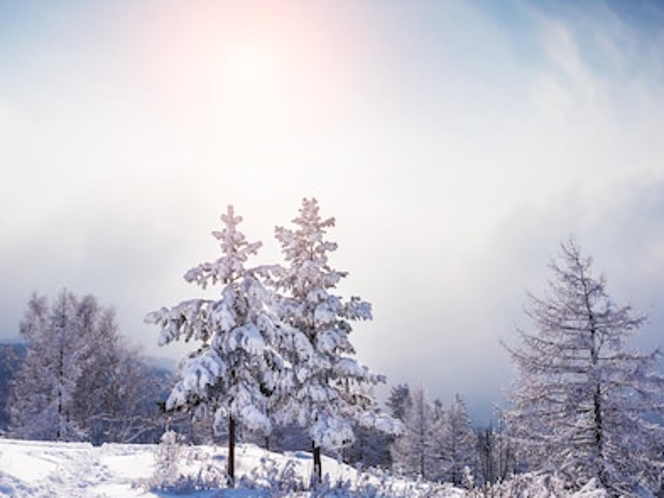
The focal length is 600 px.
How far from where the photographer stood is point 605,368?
1930 cm

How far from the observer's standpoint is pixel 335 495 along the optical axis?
37.2ft

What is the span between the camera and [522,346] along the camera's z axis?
20.8m

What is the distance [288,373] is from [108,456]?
574 cm

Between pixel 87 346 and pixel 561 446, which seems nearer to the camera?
pixel 561 446

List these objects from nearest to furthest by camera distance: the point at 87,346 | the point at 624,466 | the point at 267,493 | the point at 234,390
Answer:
the point at 267,493 < the point at 234,390 < the point at 624,466 < the point at 87,346

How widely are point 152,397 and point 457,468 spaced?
2949 cm

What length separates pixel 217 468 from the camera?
49.2ft

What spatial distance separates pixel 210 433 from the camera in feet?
134

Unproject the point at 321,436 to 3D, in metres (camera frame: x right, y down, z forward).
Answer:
(-0.30, 5.41, 17.07)

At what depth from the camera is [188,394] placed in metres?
15.1

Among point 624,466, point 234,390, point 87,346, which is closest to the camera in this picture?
point 234,390

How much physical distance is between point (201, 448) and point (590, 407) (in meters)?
12.5

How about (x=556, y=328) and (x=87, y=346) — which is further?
(x=87, y=346)

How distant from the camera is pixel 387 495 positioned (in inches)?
434

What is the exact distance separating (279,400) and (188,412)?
280cm

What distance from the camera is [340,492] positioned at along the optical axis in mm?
11456

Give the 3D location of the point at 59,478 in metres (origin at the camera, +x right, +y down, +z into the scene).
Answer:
(-5.58, 4.72, 12.08)

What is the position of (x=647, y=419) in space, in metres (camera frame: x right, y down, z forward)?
(10.25, 5.57, 19.41)

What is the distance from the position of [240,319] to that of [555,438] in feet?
35.9

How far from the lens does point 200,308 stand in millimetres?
16418

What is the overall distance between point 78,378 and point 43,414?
15.8ft
